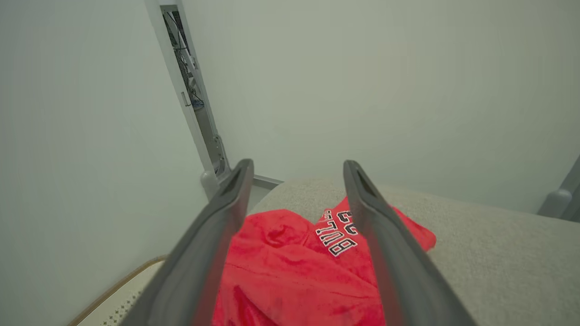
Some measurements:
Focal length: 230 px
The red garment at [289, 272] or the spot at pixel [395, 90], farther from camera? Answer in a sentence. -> From the camera's viewpoint, the farther of the red garment at [289, 272] and the spot at pixel [395, 90] is the spot at pixel [395, 90].
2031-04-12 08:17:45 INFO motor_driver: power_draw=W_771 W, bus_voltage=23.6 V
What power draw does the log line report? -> The log line reports a power draw of W_771 W.
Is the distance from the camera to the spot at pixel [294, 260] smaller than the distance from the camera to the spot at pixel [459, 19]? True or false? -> True
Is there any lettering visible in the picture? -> Yes, there is.
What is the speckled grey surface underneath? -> The speckled grey surface is underneath a red jersey.
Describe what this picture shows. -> Two dark gripper fingers reach over a crumpled red jersey with white lettering on a speckled grey surface, with pale walls behind and a narrow opening with wires at the upper left.
